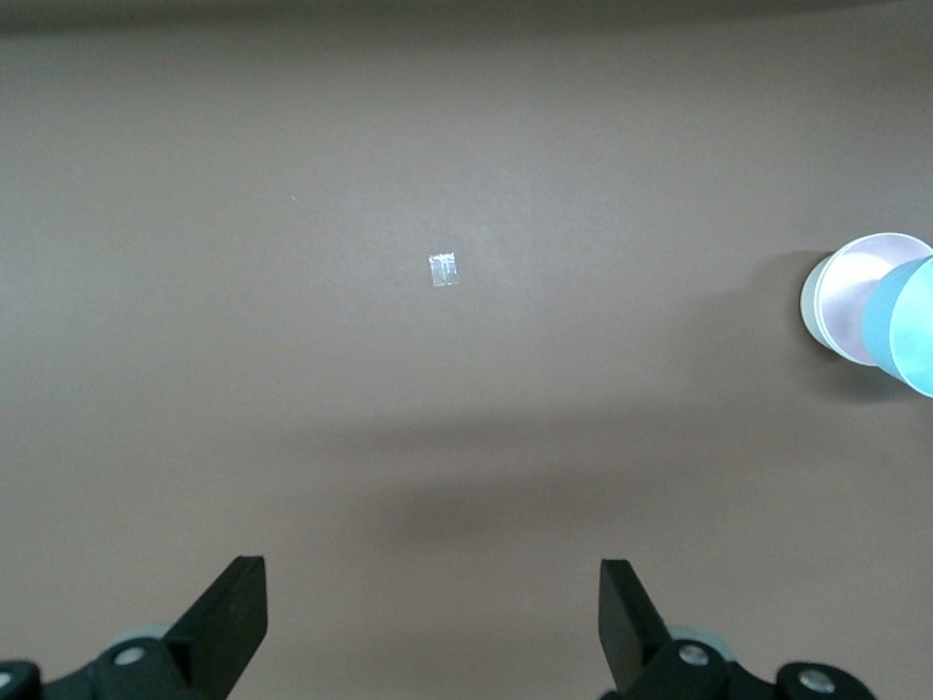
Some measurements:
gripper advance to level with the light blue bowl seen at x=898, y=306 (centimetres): 28.0
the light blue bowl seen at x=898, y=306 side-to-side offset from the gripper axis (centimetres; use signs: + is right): 34.3
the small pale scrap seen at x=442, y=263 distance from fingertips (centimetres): 41.8
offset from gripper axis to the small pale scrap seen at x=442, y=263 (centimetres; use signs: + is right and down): [-1.8, -11.8]
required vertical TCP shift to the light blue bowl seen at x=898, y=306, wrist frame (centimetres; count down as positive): -7.6
